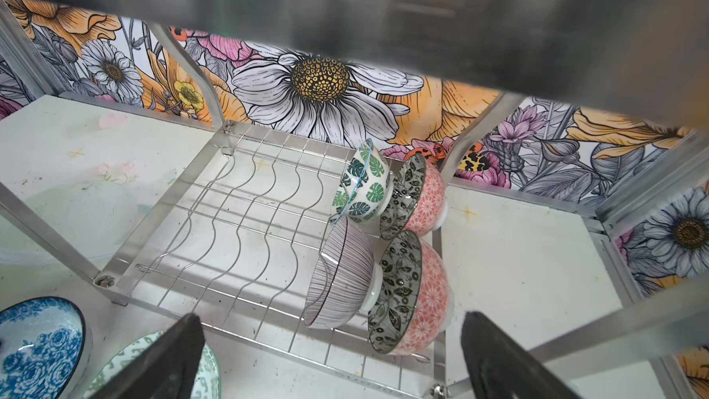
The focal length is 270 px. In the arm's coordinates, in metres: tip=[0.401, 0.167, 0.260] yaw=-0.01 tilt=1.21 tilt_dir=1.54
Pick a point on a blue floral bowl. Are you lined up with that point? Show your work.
Blue floral bowl: pixel (40, 328)
Going straight down, the gripper lands: below the picture
Offset right in the picture ≈ -0.289 m
Offset up in the picture ≈ 0.055 m
Picture right, in the arm's axes = (cos(yaw), sin(yaw)) = (cos(-0.01), sin(-0.01)) = (1.000, -0.010)
Picture up, in the arm's axes = (-sin(yaw), cos(yaw)) = (0.010, 1.000)
Move = offset right * picture right + offset up * picture up = -0.289 * (1.000, -0.010) + 0.055 * (0.010, 1.000) = (-0.288, 0.058) m
Goal = tip + move = (0.401, 0.167) + (-0.288, 0.058) = (0.113, 0.225) m
Distance to move = sqrt((-0.288)^2 + 0.058^2) = 0.294 m
Lined up (within 0.02 m)? 0.294 >= 0.02, so no
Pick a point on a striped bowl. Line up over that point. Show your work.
Striped bowl: pixel (343, 271)
Going straight down, the gripper lands: below the picture
Offset right in the picture ≈ 0.021 m
Offset up in the picture ≈ 0.077 m
Picture right, in the arm's axes = (cos(yaw), sin(yaw)) = (cos(-0.01), sin(-0.01)) = (1.000, -0.010)
Picture up, in the arm's axes = (-sin(yaw), cos(yaw)) = (0.010, 1.000)
Move = offset right * picture right + offset up * picture up = 0.021 * (1.000, -0.010) + 0.077 * (0.010, 1.000) = (0.022, 0.077) m
Goal = tip + move = (0.401, 0.167) + (0.022, 0.077) = (0.423, 0.244) m
Distance to move = sqrt(0.022^2 + 0.077^2) = 0.080 m
Lined up before moving (within 0.02 m)? 0.080 >= 0.02, so no
